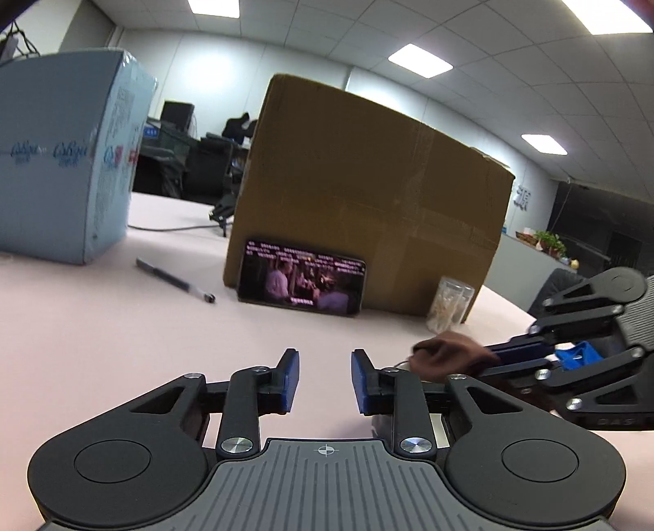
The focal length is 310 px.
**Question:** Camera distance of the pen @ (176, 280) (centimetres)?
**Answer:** 34.3 cm.

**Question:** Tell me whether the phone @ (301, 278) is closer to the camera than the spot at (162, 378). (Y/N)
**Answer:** N.

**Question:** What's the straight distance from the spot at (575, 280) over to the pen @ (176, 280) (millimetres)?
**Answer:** 2139 mm.

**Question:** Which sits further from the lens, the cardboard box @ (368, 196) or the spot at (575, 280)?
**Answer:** The spot at (575, 280).

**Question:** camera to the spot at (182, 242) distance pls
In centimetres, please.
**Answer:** 50.4 cm.

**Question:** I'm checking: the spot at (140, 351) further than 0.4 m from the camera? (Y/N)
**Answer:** N.

